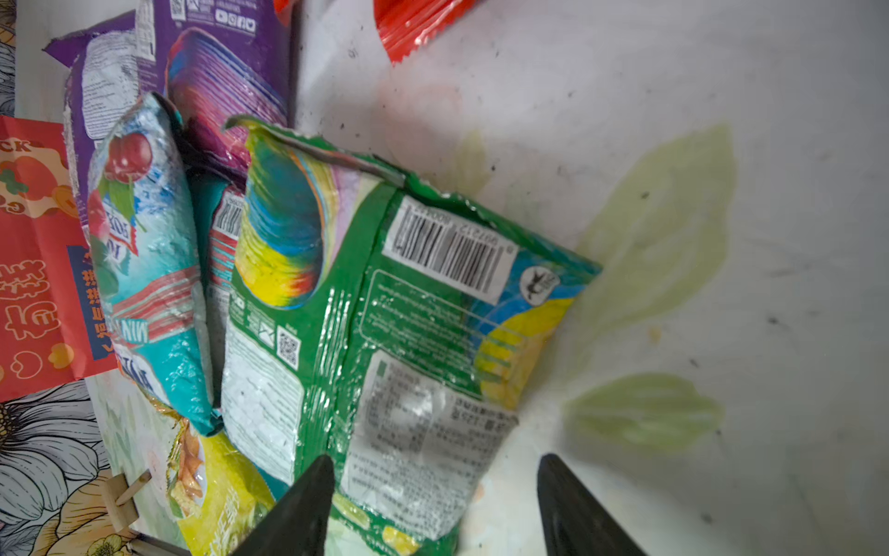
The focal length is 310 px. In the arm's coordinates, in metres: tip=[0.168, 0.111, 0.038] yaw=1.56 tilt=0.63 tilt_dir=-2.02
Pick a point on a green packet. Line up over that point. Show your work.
Green packet: pixel (403, 300)
Going straight down, the gripper lands at: (441, 461)
Gap right in the picture ≈ -0.012 m
Gap up in the picture ≈ 0.048 m
Picture right, in the arm's axes = (cos(yaw), sin(yaw)) = (cos(1.56), sin(1.56)) = (0.011, 1.000)
Picture up, in the arm's axes = (-sin(yaw), cos(yaw)) = (-1.000, 0.011)
Move = gap right × picture right + gap up × picture up = -0.012 × (0.011, 1.000) + 0.048 × (-1.000, 0.011) = (-0.048, -0.011) m
Target = tip + move = (0.168, 0.111) + (-0.048, -0.011) = (0.120, 0.100) m
Distance to move = √((-0.048)² + (-0.011)²) = 0.049 m
Lined up before moving (within 0.02 m)? 0.049 ≥ 0.02, so no
